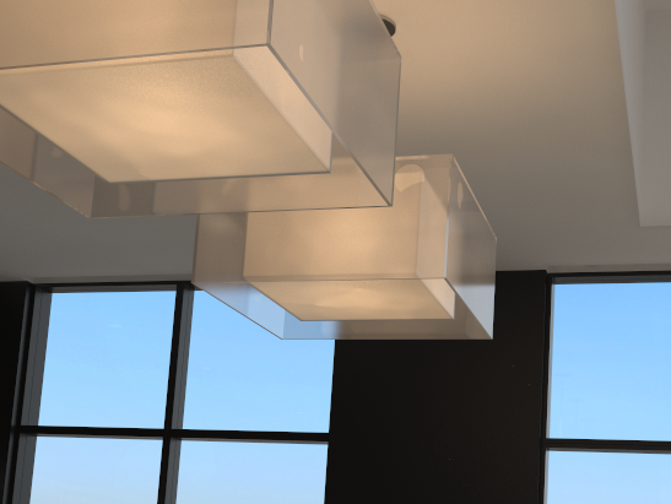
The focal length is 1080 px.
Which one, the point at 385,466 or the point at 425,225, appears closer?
the point at 425,225

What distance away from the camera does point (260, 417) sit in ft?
15.6

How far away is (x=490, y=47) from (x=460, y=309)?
634mm

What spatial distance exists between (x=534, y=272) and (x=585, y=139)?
4.44 ft

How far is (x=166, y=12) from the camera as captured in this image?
51.5 inches

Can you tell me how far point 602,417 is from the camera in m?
4.31

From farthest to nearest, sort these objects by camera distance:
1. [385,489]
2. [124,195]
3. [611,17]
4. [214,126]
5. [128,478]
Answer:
[128,478]
[385,489]
[611,17]
[124,195]
[214,126]

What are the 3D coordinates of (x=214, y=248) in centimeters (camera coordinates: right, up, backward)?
(-25, 1, -229)

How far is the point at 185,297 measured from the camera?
5.01 meters

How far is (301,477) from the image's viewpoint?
15.1 feet

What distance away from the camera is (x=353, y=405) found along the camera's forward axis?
4.53m

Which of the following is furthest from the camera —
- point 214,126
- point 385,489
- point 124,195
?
point 385,489

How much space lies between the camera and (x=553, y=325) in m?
4.48

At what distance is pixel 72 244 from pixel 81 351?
0.76 meters

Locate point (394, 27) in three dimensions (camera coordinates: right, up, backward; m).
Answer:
(0.14, 0.52, -2.63)

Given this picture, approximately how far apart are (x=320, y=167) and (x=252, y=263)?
0.61 m

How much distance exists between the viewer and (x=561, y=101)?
116 inches

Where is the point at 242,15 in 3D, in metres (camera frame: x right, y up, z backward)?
(-0.10, 0.26, -1.27)

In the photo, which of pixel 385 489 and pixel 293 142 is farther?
pixel 385 489

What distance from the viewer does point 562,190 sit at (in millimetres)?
3587

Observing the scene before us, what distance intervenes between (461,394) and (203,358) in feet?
4.07

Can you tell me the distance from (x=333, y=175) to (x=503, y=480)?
2755 mm

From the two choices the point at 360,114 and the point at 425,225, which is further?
the point at 425,225
